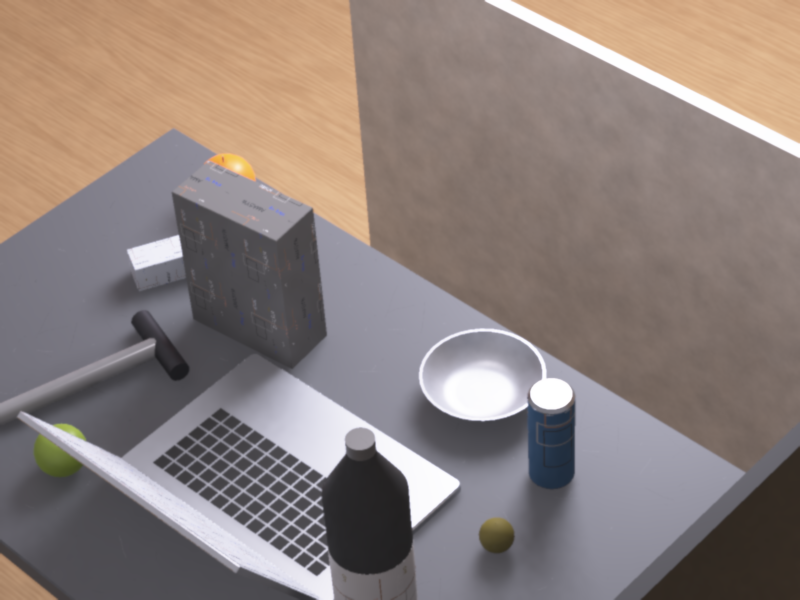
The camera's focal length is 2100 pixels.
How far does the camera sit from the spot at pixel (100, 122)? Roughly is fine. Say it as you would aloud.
Thirteen feet.
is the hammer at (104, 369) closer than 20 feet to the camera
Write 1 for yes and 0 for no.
1
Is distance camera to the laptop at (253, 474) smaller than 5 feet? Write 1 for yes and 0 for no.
0
